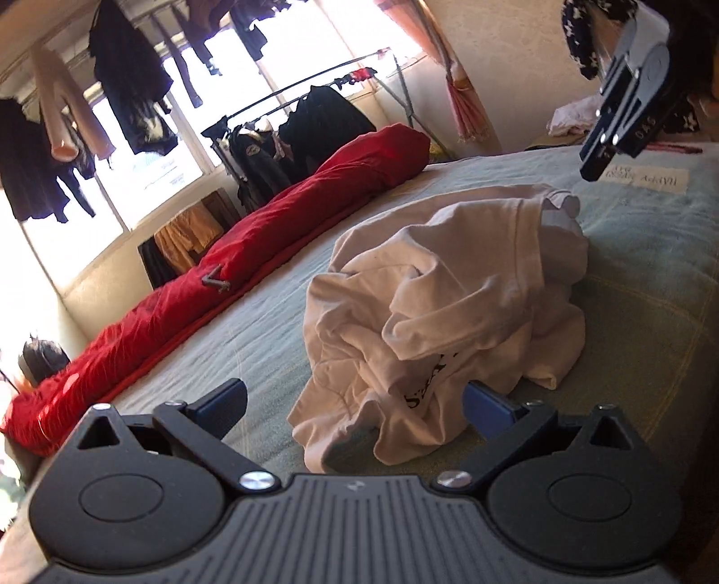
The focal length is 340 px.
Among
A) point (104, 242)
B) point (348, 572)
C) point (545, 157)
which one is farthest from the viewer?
point (104, 242)

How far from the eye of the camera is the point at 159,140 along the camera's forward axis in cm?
165.7

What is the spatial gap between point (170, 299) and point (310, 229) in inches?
17.32

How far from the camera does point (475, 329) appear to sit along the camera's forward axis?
5.91 inches

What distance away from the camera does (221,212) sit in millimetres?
1814

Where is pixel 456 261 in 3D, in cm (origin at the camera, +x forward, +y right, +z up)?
(17.1, 5.4, 2.2)

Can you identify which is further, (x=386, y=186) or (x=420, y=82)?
(x=420, y=82)

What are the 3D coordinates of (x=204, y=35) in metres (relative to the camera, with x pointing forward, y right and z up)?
(1.405, -0.931, 1.650)

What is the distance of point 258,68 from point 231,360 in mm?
2685

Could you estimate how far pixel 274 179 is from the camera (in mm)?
1524

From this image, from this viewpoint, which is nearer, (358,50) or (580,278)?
(580,278)

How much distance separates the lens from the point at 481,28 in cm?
125.2

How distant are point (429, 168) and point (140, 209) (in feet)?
7.245

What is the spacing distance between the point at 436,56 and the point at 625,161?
5.943ft

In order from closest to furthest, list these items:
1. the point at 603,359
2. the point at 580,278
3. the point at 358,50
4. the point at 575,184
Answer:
the point at 603,359
the point at 580,278
the point at 575,184
the point at 358,50

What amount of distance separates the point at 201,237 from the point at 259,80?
1536 mm

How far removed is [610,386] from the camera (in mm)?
150

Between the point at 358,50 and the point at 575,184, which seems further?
the point at 358,50

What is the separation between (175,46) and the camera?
1462 mm

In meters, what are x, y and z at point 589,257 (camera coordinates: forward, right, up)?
(0.250, 0.213, 0.042)

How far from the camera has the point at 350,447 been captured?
0.720ft

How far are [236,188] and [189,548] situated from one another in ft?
7.598

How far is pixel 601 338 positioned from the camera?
0.588 ft
